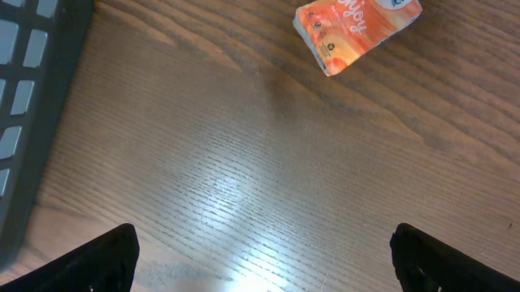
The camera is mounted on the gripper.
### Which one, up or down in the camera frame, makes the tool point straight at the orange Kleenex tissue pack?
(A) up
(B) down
A

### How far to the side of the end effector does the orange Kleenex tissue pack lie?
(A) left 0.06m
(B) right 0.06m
B

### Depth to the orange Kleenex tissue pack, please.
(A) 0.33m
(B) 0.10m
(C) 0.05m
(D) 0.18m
D

